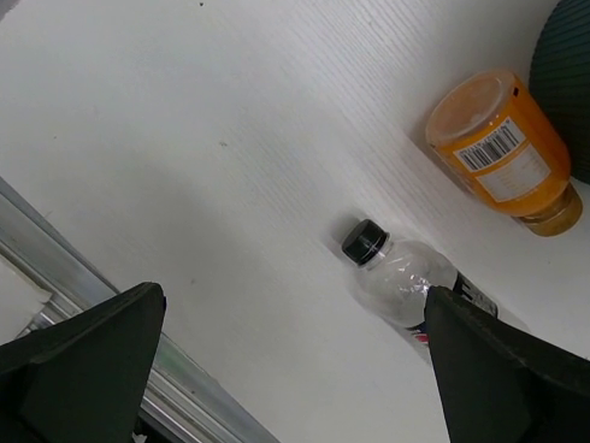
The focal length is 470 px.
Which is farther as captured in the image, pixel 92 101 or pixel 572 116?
pixel 92 101

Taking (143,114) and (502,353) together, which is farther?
(143,114)

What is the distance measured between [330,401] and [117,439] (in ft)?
0.971

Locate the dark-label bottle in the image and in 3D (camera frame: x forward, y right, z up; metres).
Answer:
(396, 279), at (0.320, 0.070, -0.040)

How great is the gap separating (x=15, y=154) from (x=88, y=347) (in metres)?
0.295

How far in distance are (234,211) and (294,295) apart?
0.080m

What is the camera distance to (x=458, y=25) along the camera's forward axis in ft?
1.073

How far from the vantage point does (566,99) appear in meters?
0.291

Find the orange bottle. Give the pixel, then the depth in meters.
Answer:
(502, 153), 0.276 meters

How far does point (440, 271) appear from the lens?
317 mm

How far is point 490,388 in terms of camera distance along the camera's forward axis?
0.094 m

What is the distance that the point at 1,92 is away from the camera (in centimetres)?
33.2

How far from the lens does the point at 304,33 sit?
12.87 inches

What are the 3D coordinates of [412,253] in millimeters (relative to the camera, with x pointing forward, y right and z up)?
(322, 81, -22)

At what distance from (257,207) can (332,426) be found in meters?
0.197

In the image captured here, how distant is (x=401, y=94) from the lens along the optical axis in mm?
336

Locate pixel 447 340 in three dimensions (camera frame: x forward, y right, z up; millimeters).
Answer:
(124, 41, -32)

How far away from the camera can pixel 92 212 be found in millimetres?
351

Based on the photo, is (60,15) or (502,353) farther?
(60,15)
